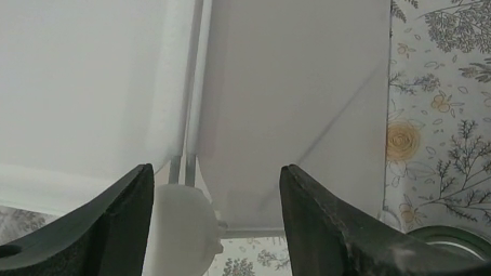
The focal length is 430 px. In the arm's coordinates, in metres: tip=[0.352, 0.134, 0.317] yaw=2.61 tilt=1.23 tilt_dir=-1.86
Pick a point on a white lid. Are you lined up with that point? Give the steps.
White lid: at (34, 15)
Where the gripper would land if it went straight down: (403, 213)
Offset right in the picture: about -0.131 m
Offset up in the picture: about 0.103 m
Picture right, in the arm's axes = (cos(yaw), sin(yaw)) = (cos(2.61), sin(2.61)) = (-0.862, 0.507)
Picture up, in the arm's axes = (-sin(yaw), cos(yaw)) = (-0.507, -0.862)
Move = offset right * picture right + offset up * picture up = -0.131 * (-0.862, 0.507) + 0.103 * (-0.507, -0.862) = (0.061, -0.155) m
Goal = tip + move = (0.352, 0.134) + (0.061, -0.155) = (0.413, -0.021) m
Distance to move = sqrt(0.061^2 + (-0.155)^2) = 0.167 m
Lined up (within 0.02 m)? 0.167 >= 0.02, so no
